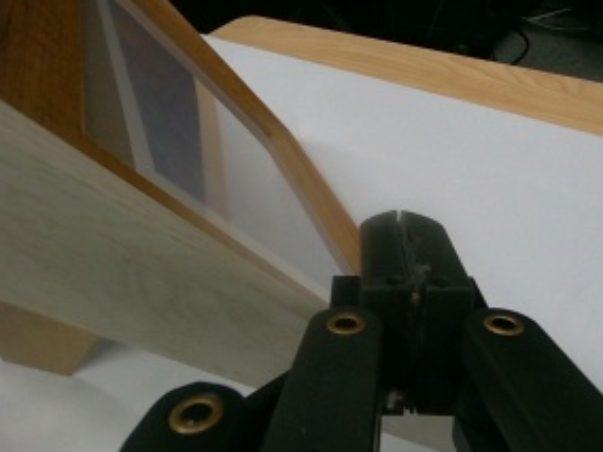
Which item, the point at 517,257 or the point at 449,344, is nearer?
the point at 449,344

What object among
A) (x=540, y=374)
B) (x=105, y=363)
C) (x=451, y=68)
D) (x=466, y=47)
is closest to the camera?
(x=540, y=374)

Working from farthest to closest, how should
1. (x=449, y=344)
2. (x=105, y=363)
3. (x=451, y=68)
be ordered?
(x=451, y=68) > (x=105, y=363) > (x=449, y=344)

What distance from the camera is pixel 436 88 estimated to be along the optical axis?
0.41 m

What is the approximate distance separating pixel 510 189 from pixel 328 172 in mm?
121

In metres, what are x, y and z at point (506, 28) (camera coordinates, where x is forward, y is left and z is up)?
(1.607, -0.744, 0.719)

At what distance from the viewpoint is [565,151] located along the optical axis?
0.935ft

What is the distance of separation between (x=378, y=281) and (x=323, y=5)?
155.8 centimetres

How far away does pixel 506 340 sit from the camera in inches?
2.56

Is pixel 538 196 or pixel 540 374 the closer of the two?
pixel 540 374

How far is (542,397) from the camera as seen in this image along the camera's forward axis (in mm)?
54

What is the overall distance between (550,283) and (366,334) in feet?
0.62

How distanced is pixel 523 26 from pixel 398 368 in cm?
196.0

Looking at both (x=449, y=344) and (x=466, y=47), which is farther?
(x=466, y=47)

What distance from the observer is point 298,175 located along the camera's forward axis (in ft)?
1.02

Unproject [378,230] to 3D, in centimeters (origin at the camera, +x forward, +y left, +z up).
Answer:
(11.0, -1.9, -0.1)

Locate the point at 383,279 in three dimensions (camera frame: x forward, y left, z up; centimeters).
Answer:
(8.2, -1.5, -1.0)

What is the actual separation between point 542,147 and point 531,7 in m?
1.77

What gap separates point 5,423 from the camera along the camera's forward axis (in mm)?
241

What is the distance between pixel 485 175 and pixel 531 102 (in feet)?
0.41

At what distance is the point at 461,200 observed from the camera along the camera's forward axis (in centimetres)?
27.4

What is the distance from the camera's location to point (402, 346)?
0.08 meters

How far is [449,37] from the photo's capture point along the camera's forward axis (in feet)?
4.89
